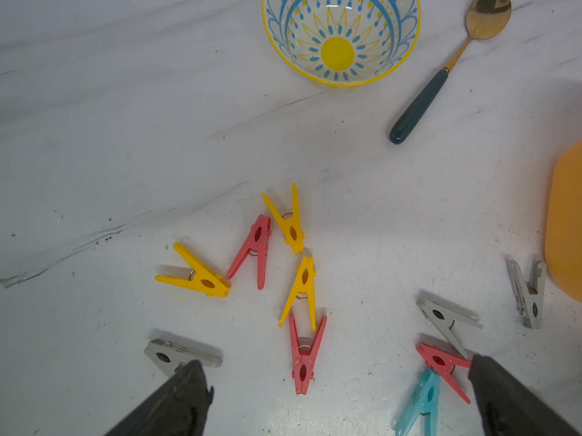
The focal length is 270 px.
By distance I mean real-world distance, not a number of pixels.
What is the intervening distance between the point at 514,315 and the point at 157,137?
0.342 m

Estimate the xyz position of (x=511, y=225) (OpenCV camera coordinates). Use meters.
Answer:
(0.203, 0.006, 0.221)

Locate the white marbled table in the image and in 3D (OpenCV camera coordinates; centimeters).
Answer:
(58, 142), at (-18.9, -5.9, 25.3)

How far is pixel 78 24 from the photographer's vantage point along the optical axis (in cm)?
26.6

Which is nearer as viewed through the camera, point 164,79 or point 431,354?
point 431,354

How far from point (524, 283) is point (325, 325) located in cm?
17.3

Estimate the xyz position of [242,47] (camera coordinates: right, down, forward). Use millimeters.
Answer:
(-42, -147, 255)

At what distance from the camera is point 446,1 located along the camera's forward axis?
0.251 metres

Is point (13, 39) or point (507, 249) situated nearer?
point (507, 249)

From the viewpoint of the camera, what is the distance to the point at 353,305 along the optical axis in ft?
0.729

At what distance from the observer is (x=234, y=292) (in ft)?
0.753

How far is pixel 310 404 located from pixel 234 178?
183mm

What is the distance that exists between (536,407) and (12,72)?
38.6 centimetres

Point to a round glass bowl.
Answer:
(351, 25)

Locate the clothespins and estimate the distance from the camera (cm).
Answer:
(303, 370), 21.4 cm

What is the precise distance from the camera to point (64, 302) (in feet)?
0.778

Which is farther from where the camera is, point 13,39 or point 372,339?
point 13,39

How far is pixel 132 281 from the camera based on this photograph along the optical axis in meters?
0.236

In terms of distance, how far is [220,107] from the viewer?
249mm

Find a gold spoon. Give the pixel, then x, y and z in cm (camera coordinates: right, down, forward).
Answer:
[435, 83], at (13.4, -11.6, 23.1)

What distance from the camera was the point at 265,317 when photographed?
22.6cm
